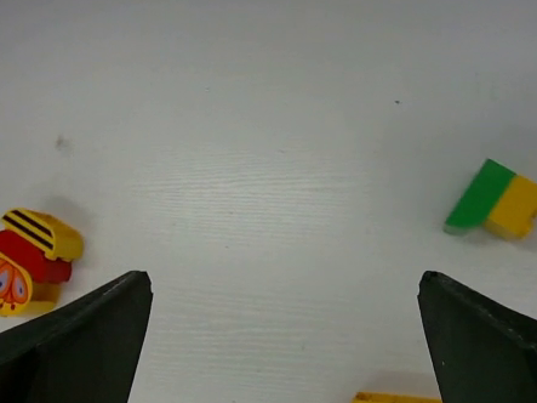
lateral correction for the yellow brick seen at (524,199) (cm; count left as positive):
-13.9
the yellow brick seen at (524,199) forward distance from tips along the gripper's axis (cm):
10.6
